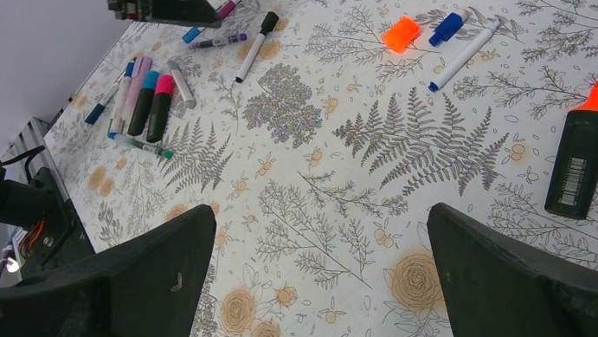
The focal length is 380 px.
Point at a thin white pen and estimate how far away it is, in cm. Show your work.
Position in the image: (483, 37)
Opposite edges: (431, 90), (499, 21)
Apparent size = sqrt((499 - 431)**2 + (90 - 21)**2) = 97 px
Real size ~ 8.6 cm
Depth = focal length * real size / apparent size = 380 * 8.6 / 97 = 33.7 cm
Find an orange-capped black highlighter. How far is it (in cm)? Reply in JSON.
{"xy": [590, 119], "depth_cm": 25.0}
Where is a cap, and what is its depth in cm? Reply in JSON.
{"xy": [152, 76], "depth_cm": 57.3}
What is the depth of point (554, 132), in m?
0.273
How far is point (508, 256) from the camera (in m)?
0.089
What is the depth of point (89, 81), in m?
0.717
